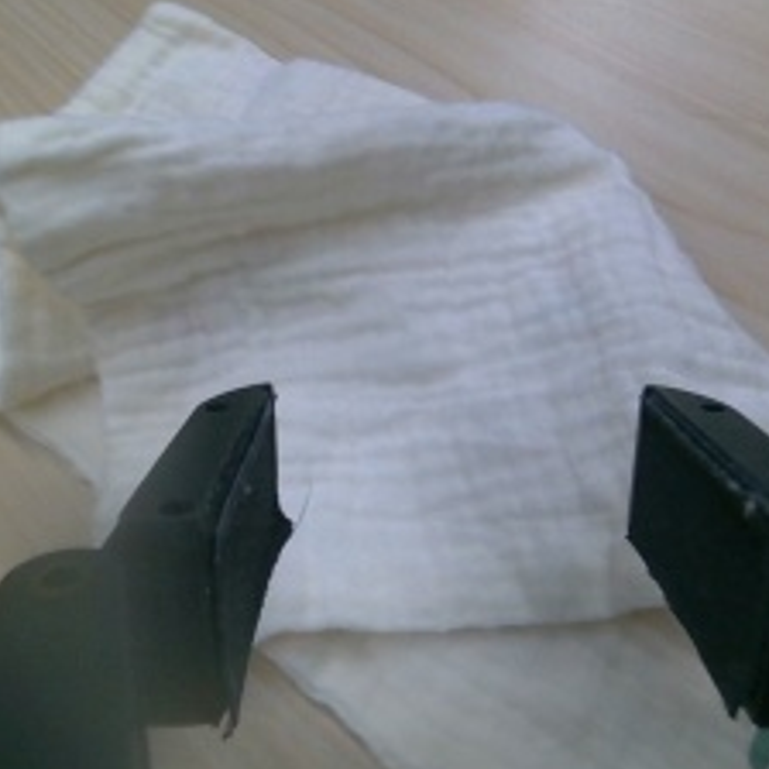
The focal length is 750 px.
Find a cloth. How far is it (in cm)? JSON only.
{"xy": [262, 221], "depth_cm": 17.1}
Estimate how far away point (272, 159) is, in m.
0.159
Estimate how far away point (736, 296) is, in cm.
17.8
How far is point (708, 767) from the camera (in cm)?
13.0
